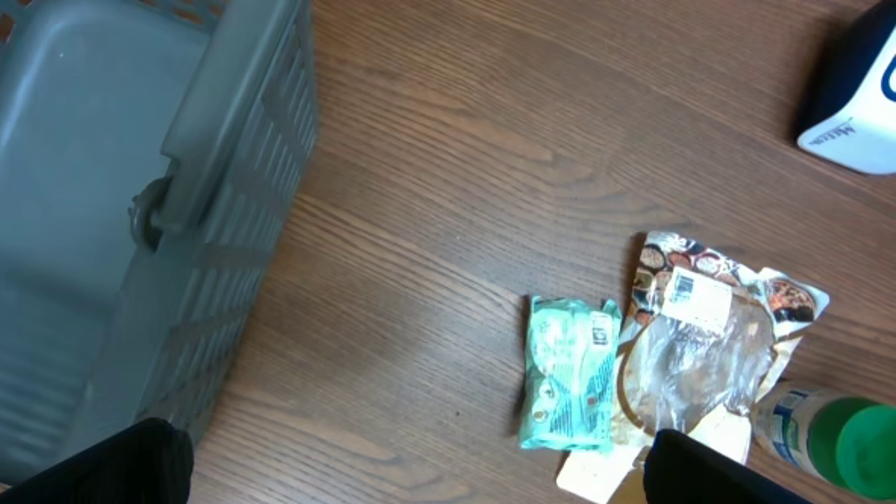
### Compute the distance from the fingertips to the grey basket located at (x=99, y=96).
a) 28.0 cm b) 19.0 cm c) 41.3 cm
c) 41.3 cm

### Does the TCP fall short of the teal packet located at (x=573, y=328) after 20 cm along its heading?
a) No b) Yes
b) Yes

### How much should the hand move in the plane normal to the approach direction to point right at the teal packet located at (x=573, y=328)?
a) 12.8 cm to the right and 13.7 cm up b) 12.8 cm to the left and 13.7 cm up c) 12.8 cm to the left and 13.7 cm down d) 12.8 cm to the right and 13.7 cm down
d) 12.8 cm to the right and 13.7 cm down

